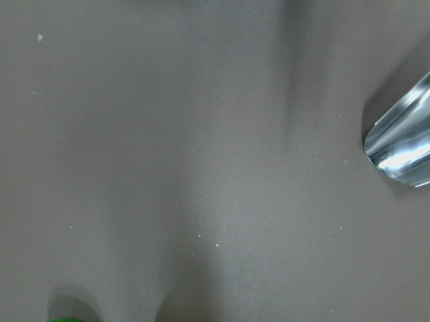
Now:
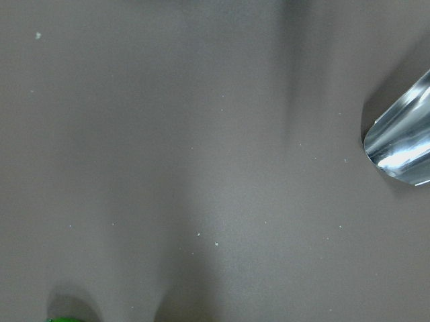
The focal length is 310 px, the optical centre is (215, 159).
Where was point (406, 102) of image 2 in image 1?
[407, 103]
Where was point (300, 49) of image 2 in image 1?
[301, 50]
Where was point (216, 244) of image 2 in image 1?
[217, 245]
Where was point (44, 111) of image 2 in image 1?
[46, 112]
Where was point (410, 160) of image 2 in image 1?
[411, 162]
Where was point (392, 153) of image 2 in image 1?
[392, 155]
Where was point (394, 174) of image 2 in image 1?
[394, 176]
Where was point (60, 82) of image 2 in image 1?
[61, 83]
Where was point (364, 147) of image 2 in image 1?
[364, 149]
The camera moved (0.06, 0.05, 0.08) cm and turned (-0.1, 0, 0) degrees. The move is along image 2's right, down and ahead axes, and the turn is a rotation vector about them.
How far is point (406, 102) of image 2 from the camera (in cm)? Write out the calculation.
Match in image 1: (407, 103)
Lens distortion: small
Without the rotation = (407, 103) rotated by (0.1, 0, 0) degrees = (407, 102)
Shift in x = 407 - 406 = 1 px, too small to triangulate
Depth by eye ~ 26.2 cm
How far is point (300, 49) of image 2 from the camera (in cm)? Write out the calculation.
Match in image 1: (301, 50)
Lens distortion: small
Without the rotation = (301, 50) rotated by (0.1, 0, 0) degrees = (301, 49)
Shift in x = 301 - 300 = 1 px, too small to triangulate
Depth by eye ~ 26.9 cm
